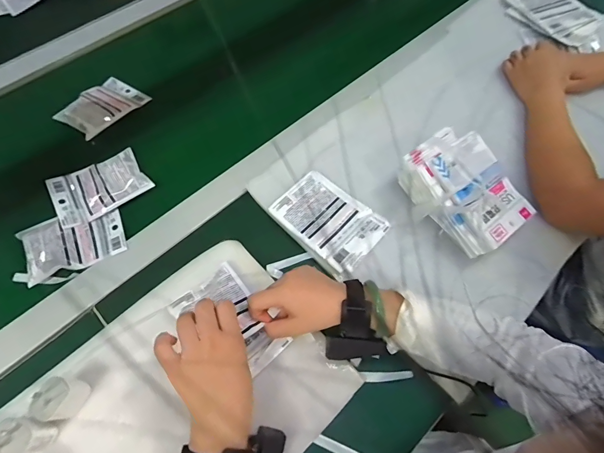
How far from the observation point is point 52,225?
1.689ft

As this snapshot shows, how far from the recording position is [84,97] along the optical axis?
61.6 cm

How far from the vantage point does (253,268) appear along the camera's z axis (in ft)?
1.632

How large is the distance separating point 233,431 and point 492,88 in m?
0.651

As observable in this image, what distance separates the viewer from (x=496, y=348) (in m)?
0.401

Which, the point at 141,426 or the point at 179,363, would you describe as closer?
the point at 179,363

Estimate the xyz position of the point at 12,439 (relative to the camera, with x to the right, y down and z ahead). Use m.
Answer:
(-0.292, 0.215, 0.367)

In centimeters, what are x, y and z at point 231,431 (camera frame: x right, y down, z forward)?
(-6.8, 19.9, 35.2)

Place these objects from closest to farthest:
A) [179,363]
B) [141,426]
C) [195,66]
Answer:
[179,363] → [141,426] → [195,66]

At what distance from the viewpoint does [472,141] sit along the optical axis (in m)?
0.503

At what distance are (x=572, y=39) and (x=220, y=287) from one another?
0.788 metres

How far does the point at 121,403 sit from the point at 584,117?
847 millimetres

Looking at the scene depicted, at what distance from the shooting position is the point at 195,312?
0.395 m

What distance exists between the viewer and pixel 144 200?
775mm

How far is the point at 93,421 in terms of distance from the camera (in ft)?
1.373

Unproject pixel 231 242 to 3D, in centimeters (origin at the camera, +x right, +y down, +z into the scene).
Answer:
(-9.9, 2.3, 50.9)

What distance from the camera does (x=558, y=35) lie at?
2.263ft

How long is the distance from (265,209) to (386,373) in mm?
276

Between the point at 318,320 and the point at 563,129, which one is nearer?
the point at 318,320

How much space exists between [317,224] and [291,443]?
0.277m

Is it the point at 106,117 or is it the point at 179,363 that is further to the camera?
the point at 106,117

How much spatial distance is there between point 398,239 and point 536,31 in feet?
1.762

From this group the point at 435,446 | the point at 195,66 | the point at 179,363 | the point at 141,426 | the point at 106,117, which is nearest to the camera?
the point at 179,363
